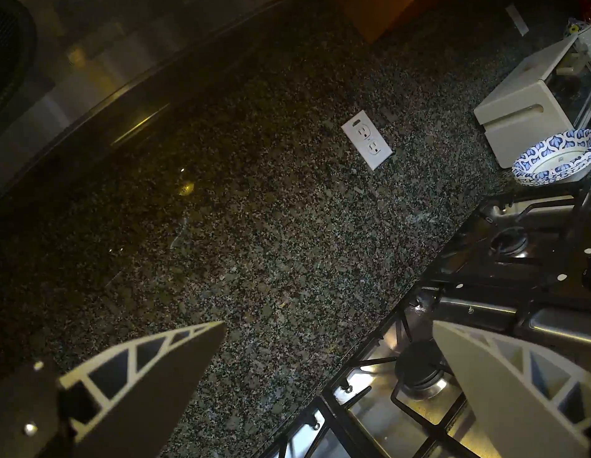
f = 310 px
Prompt: So how far away from us is the spot at <430, 190> in this picture? (in millimeters) A rough figure will do.
Response: 680

Prompt: Give the depth of the spot at <154, 37> relative to the camera. (in millimeters) A rough figure will do.
Response: 445

Prompt: How far is the spot at <363, 110> from the spot at <265, 319>? (in millimeters) A rough figure will do.
Response: 470

Prompt: I want the one farther from the camera, the spot at <88, 174> or the spot at <363, 110>.
Response: spot at <363, 110>

Prompt: If I'm looking through this camera, how far away is the spot at <325, 375>? (in millimeters) A rough figure will do.
Response: 581

